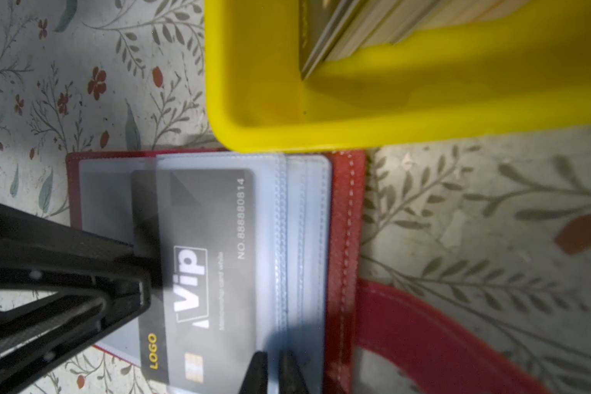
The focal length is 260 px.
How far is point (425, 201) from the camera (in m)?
0.08
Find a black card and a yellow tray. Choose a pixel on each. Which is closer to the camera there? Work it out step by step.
Black card: at (200, 325), depth ≈ 10.2 cm
Yellow tray: at (555, 66), depth ≈ 6.2 cm
Compare the depths: 6.2 < 10.2
Answer: yellow tray
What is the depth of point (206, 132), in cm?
11.2
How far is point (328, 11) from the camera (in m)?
0.06
